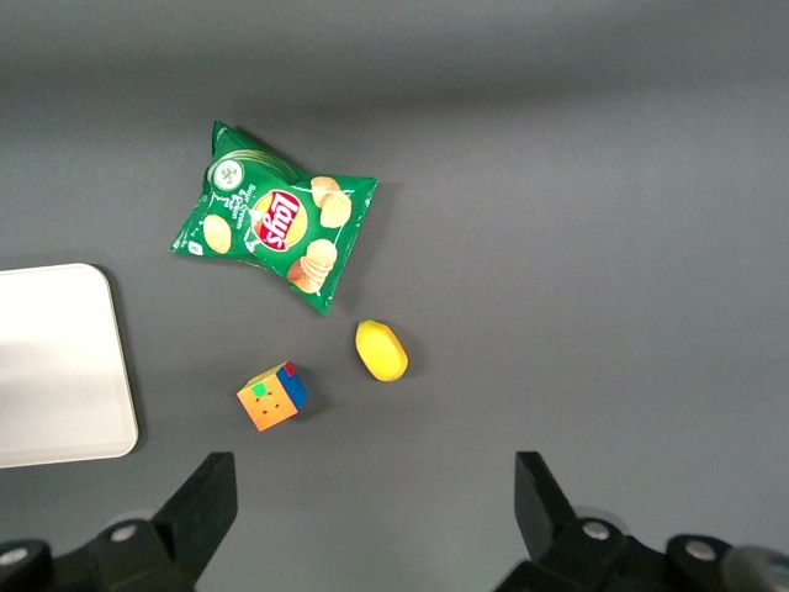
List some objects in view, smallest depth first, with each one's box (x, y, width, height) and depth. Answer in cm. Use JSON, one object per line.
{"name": "green chip bag", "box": [170, 122, 207, 192], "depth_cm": 51.7}
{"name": "colorful puzzle cube", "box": [238, 361, 69, 69], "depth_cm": 54.9}
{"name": "yellow lemon", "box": [355, 319, 53, 62], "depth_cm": 55.5}

